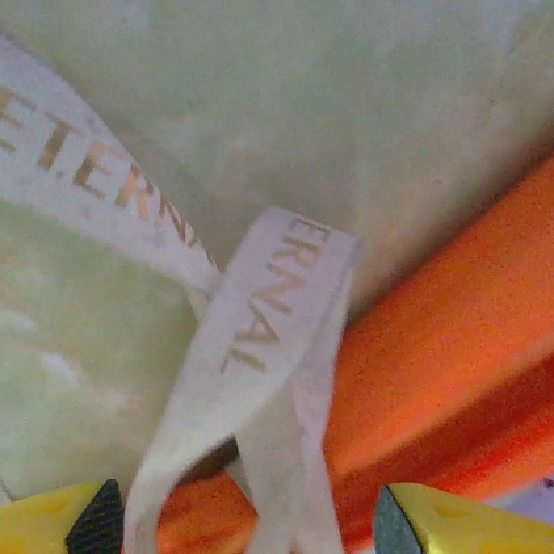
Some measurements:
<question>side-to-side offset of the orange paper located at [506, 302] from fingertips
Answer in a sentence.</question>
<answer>With respect to the gripper tips, the lateral displacement of the orange paper located at [506, 302] is 78 millimetres right.</answer>
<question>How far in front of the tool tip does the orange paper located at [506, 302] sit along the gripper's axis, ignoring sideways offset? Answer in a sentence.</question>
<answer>In the pointing direction, the distance still to close between the jaws and the orange paper located at [506, 302] is 71 millimetres.</answer>
